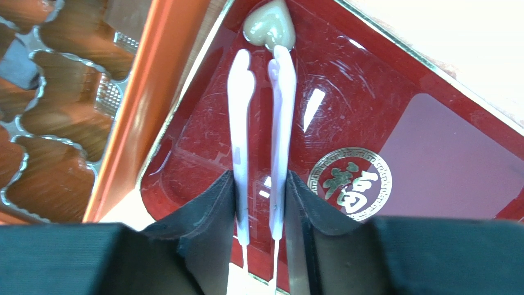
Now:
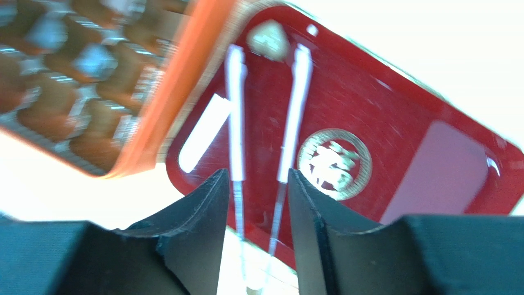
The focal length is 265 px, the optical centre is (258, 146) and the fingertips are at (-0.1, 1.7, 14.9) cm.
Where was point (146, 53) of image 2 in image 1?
[88, 61]
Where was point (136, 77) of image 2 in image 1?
[82, 90]
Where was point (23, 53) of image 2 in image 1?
out of view
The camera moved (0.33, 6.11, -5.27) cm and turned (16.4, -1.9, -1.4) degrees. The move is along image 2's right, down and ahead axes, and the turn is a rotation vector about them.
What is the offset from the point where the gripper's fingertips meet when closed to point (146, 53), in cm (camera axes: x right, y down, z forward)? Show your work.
Same point in image 1: (88, 61)
Lens distortion: small
Without the rotation = (88, 61) rotated by (-16.4, 1.9, 1.4) degrees = (109, 137)
Parallax in y = 137 - 53 = 84 px
Pixels from centre = 137 - 146 = -9 px
Depth = (focal length · move down - pixels from centre · move ahead) / parallax = (265 · 6.11 - (-9) · (-5.27)) / 84 = (1619.15 - 47.43) / 84 = 1571.72 / 84 = 18.7 cm
Right of the camera = (x - centre x) · depth / focal length = (146 - 258) · 18.7 / 265 = -7.9 cm
Down from the camera = (y - centre y) · depth / focal length = (53 - 146) · 18.7 / 265 = -6.6 cm
Offset = (right, down, depth) - fingertips = (-7.9, -6.6, 18.7) - (-0.1, 1.7, 14.9) = (-7.8, -8.3, 3.8) cm
Between the fingers? no
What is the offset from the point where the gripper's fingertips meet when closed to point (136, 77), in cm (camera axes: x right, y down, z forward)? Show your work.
Same point in image 1: (82, 90)
Lens distortion: small
Without the rotation = (82, 90) rotated by (-16.4, 1.9, 1.4) degrees = (98, 163)
Parallax in y = 163 - 77 = 86 px
Pixels from centre = 163 - 146 = 17 px
Depth = (focal length · move down - pixels from centre · move ahead) / parallax = (265 · 6.11 - 17 · (-5.27)) / 86 = (1619.15 - (-89.59)) / 86 = 1708.74 / 86 = 19.9 cm
Right of the camera = (x - centre x) · depth / focal length = (136 - 258) · 19.9 / 265 = -9.2 cm
Down from the camera = (y - centre y) · depth / focal length = (77 - 146) · 19.9 / 265 = -5.2 cm
Offset = (right, down, depth) - fingertips = (-9.2, -5.2, 19.9) - (-0.1, 1.7, 14.9) = (-9.1, -6.9, 5.0) cm
Between the fingers? no
